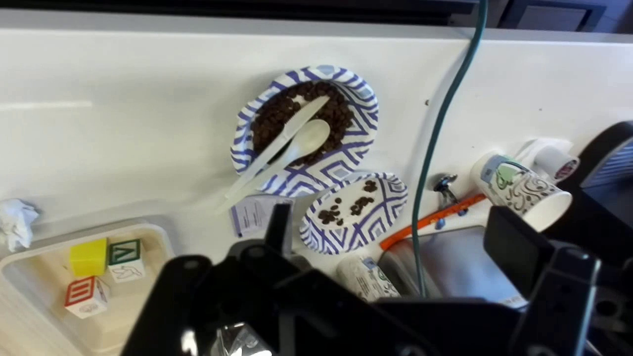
How far does the camera sit from the white knife at pixel column 296, row 120? Answer in a sentence. Answer: The white knife at pixel column 296, row 120 appears at a camera distance of 353 mm.
How far does the camera sit from the white plastic spoon at pixel column 311, row 136? Answer in a sentence. Answer: The white plastic spoon at pixel column 311, row 136 appears at a camera distance of 376 mm.
How far does the camera sit from the emptier bowl at pixel column 366, row 225? Answer in a sentence. Answer: The emptier bowl at pixel column 366, row 225 appears at a camera distance of 520 mm.
How far does the camera sit from the fuller bowl at pixel column 321, row 170? Answer in a sentence. Answer: The fuller bowl at pixel column 321, row 170 appears at a camera distance of 403 mm.
How far does the camera sit from the orange strip at pixel column 430, row 219? Answer in a sentence. Answer: The orange strip at pixel column 430, row 219 appears at a camera distance of 591 mm.
How far does the camera sit from point column 218, row 240? Answer in a sentence. Answer: Point column 218, row 240 appears at a camera distance of 451 mm.
